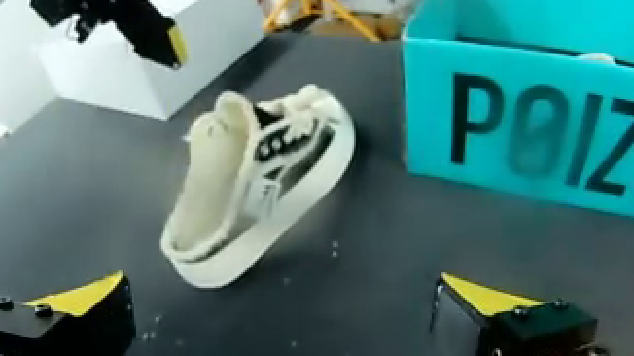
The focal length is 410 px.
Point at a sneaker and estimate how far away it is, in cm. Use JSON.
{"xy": [265, 160], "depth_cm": 36.7}
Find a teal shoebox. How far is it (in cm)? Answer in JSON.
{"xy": [576, 144], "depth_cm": 29.2}
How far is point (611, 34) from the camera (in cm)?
42.2
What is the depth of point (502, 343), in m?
0.068
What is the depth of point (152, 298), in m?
0.361
